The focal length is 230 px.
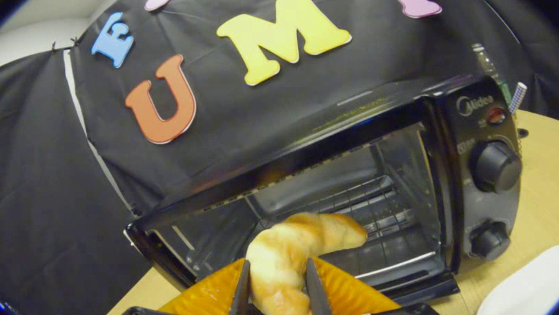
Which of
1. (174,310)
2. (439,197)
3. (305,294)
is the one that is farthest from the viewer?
(439,197)

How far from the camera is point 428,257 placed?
0.151 meters

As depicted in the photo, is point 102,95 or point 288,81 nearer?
point 288,81

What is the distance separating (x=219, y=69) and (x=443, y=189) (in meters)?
0.654

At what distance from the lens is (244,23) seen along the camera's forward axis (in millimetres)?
577

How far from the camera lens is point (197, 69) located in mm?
621

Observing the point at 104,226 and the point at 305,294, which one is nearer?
the point at 305,294

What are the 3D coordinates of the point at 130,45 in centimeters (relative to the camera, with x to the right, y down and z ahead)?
(-61.6, -55.7, 66.1)

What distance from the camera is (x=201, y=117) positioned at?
2.118ft

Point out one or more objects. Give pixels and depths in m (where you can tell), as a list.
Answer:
- open oven (481,156)
- croissant (291,260): 0.122 m

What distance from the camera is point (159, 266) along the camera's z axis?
19.2 centimetres

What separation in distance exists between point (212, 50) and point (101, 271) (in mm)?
989

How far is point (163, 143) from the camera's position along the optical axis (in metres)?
0.694

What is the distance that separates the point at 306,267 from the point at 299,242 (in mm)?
21

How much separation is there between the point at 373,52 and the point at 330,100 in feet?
0.667

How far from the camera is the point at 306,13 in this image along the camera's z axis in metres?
0.531

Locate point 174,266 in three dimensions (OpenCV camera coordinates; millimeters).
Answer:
(-120, 138, 203)

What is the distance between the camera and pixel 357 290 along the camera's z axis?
8.8 cm
